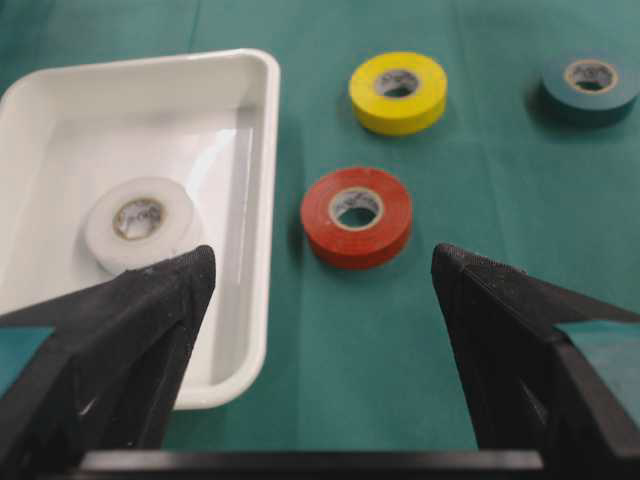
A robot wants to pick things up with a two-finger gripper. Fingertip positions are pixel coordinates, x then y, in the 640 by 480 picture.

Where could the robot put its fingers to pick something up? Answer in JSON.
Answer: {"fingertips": [[86, 261], [201, 202]]}

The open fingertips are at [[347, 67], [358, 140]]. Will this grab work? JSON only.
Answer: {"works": false, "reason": "slips"}

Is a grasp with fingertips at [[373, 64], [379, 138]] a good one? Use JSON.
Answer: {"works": true}

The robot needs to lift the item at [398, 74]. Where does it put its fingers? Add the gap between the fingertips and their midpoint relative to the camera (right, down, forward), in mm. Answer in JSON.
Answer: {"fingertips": [[340, 100], [454, 95]], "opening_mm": 90, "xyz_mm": [67, -108, 504]}

